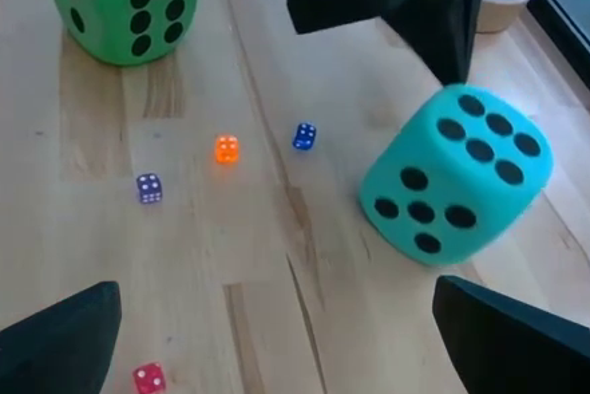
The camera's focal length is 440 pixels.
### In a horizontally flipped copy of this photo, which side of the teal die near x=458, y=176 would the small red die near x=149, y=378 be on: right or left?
Right

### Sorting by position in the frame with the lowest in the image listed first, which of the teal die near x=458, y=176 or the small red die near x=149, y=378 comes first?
The small red die

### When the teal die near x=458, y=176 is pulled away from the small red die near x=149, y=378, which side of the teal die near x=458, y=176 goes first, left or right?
Right

